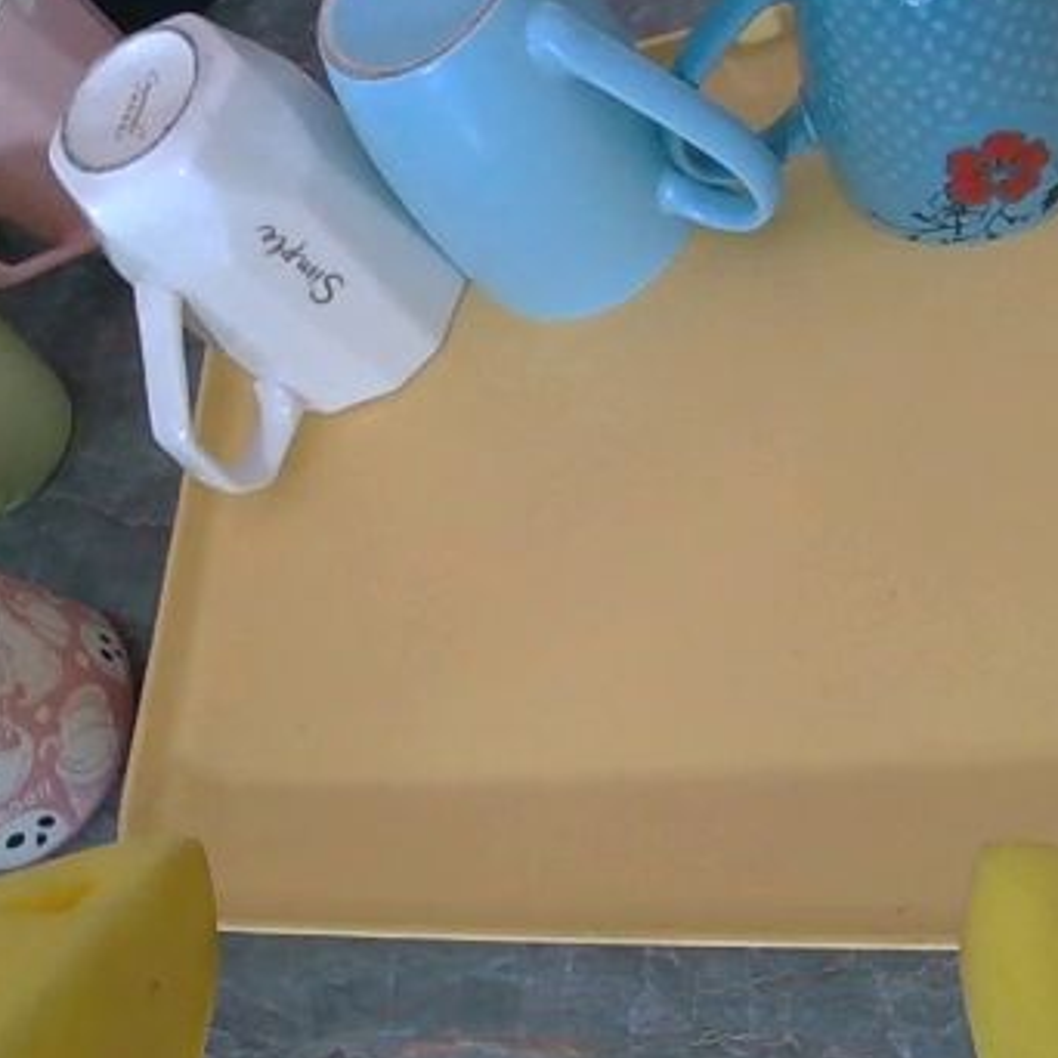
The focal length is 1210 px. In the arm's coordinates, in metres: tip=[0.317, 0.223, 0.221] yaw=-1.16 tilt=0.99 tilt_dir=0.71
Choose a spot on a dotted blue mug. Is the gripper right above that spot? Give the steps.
Dotted blue mug: at (948, 4)
Going straight down, the gripper lands at: (979, 994)
Gap right in the picture ≈ 0.034 m (measured in the arm's xy plane; from this camera angle, the point appears left of the landing spot)
Gap up in the picture ≈ 0.190 m
Picture right, in the arm's axes = (cos(yaw), sin(yaw)) = (cos(-1.16), sin(-1.16)) = (0.399, -0.917)
Picture up, in the arm's axes = (-sin(yaw), cos(yaw)) = (0.917, 0.399)
Move = gap right × picture right + gap up × picture up = 0.034 × (0.399, -0.917) + 0.190 × (0.917, 0.399) = (0.188, 0.045) m
New position = tip + move = (0.317, 0.223) + (0.188, 0.045) = (0.505, 0.268) m
Length of the move = √(0.188² + 0.045²) = 0.193 m
Lined up (within 0.02 m)? 0.193 ≥ 0.02, so no
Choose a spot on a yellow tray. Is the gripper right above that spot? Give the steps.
Yellow tray: at (886, 576)
Going straight down, the gripper lands at: (979, 994)
Gap right in the picture ≈ -0.009 m
Gap up in the picture ≈ 0.094 m
Picture right, in the arm's axes = (cos(yaw), sin(yaw)) = (cos(-1.16), sin(-1.16)) = (0.399, -0.917)
Picture up, in the arm's axes = (-sin(yaw), cos(yaw)) = (0.917, 0.399)
Move = gap right × picture right + gap up × picture up = -0.009 × (0.399, -0.917) + 0.094 × (0.917, 0.399) = (0.083, 0.046) m
New position = tip + move = (0.317, 0.223) + (0.083, 0.046) = (0.400, 0.269) m
Length of the move = √(0.083² + 0.046²) = 0.095 m
Lined up (within 0.02 m)? 0.095 ≥ 0.02, so no
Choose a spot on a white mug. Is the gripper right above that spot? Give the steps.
White mug: at (252, 221)
Going straight down, the gripper lands at: (979, 994)
Gap right in the picture ≈ -0.146 m
Gap up in the picture ≈ 0.185 m
Picture right, in the arm's axes = (cos(yaw), sin(yaw)) = (cos(-1.16), sin(-1.16)) = (0.399, -0.917)
Picture up, in the arm's axes = (-sin(yaw), cos(yaw)) = (0.917, 0.399)
Move = gap right × picture right + gap up × picture up = -0.146 × (0.399, -0.917) + 0.185 × (0.917, 0.399) = (0.111, 0.208) m
New position = tip + move = (0.317, 0.223) + (0.111, 0.208) = (0.428, 0.431) m
Length of the move = √(0.111² + 0.208²) = 0.236 m
Lined up (within 0.02 m)? 0.236 ≥ 0.02, so no
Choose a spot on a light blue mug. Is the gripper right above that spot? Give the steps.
Light blue mug: at (499, 128)
Going straight down, the gripper lands at: (979, 994)
Gap right in the picture ≈ -0.076 m
Gap up in the picture ≈ 0.197 m
Picture right, in the arm's axes = (cos(yaw), sin(yaw)) = (cos(-1.16), sin(-1.16)) = (0.399, -0.917)
Picture up, in the arm's axes = (-sin(yaw), cos(yaw)) = (0.917, 0.399)
Move = gap right × picture right + gap up × picture up = -0.076 × (0.399, -0.917) + 0.197 × (0.917, 0.399) = (0.150, 0.148) m
New position = tip + move = (0.317, 0.223) + (0.150, 0.148) = (0.467, 0.371) m
Length of the move = √(0.150² + 0.148²) = 0.211 m
Lined up (within 0.02 m)? 0.211 ≥ 0.02, so no
